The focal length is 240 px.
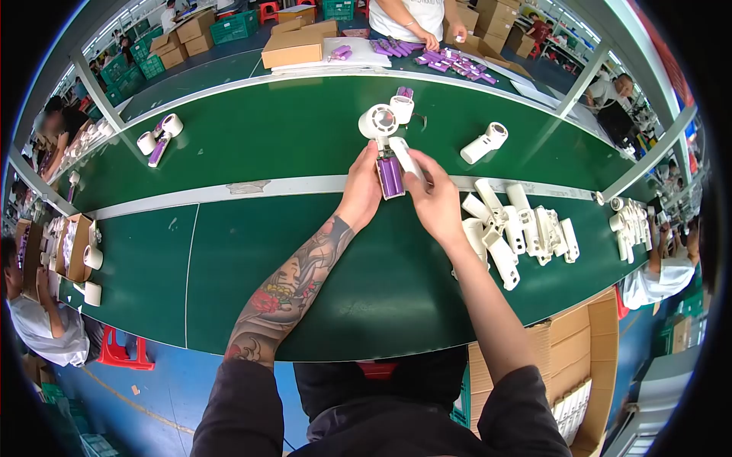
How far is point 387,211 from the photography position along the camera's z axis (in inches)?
16.43

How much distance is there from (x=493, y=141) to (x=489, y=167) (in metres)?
0.604

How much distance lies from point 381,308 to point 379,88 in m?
0.804

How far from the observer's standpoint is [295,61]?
0.590 metres

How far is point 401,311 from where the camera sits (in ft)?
1.200

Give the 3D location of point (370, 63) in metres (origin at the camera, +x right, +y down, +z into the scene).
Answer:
(0.035, -0.563, 0.623)

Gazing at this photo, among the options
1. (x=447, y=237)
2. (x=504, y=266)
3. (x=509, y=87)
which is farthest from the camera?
(x=509, y=87)

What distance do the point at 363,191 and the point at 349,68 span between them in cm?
52.6

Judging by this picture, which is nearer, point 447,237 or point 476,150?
point 447,237

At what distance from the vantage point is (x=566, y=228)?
0.417m

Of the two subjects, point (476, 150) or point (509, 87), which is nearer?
point (476, 150)

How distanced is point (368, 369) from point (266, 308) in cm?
52.6

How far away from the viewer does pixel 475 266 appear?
0.302 meters

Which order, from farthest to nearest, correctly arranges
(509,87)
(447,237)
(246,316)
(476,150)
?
(509,87) > (476,150) > (447,237) > (246,316)

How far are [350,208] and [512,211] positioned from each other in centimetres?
34.9

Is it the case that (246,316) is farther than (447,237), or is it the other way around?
(447,237)

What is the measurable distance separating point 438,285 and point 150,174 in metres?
0.761

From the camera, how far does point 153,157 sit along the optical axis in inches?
16.91

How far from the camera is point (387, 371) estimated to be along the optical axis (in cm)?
62.9

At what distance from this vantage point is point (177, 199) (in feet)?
1.285

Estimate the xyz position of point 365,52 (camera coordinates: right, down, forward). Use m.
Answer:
(0.021, -0.643, 0.647)

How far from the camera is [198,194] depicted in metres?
0.415

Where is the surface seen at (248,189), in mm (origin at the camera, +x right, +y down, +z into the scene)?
(-224, -89, 428)
